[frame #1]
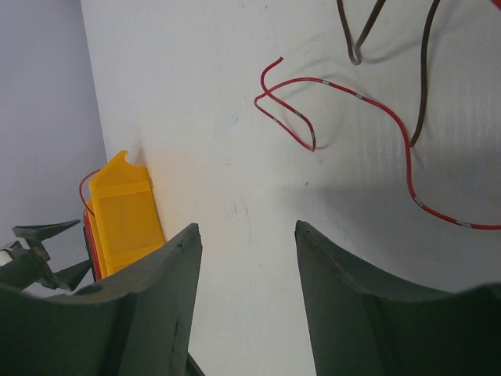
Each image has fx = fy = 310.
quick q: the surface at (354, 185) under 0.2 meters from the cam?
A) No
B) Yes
B)
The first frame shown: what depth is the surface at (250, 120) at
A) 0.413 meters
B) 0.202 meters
B)
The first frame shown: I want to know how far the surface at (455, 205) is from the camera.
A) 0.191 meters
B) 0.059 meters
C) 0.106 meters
C)
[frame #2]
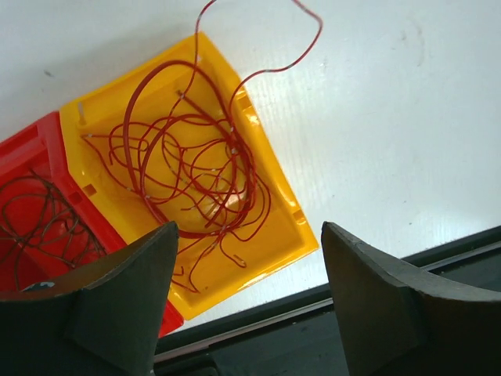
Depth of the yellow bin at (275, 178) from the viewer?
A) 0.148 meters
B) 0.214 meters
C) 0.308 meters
B)
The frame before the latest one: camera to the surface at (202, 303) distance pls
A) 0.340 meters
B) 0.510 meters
A)
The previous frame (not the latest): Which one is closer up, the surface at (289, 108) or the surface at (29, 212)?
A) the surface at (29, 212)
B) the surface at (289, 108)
B)
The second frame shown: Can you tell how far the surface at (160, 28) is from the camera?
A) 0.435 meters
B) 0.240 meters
B)
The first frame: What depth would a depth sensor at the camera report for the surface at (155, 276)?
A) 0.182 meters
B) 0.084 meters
B)
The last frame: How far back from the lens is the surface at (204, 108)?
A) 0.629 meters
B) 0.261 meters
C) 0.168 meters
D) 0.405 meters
B)
